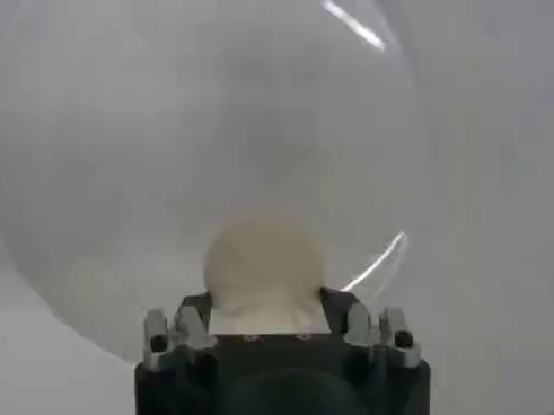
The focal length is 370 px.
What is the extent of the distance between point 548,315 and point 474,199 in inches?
5.54

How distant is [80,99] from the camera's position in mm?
238

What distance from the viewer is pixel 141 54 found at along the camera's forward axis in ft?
0.817

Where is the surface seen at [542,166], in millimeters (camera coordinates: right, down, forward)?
(243, -38, 353)

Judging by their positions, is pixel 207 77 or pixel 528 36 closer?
pixel 207 77

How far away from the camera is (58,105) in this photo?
23.3cm

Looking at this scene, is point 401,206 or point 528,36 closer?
point 401,206

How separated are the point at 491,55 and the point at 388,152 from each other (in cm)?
13.6

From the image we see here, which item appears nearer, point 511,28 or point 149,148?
point 149,148

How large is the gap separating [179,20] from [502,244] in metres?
0.330

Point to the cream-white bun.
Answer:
[263, 271]

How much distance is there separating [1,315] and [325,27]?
0.307 m

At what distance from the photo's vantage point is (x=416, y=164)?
0.309 metres

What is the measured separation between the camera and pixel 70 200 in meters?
0.239

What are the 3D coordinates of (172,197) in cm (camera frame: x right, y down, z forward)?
(-7.6, -0.7, 26.0)

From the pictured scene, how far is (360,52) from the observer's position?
0.286 metres

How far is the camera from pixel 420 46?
31.6 centimetres

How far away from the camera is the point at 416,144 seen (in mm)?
306
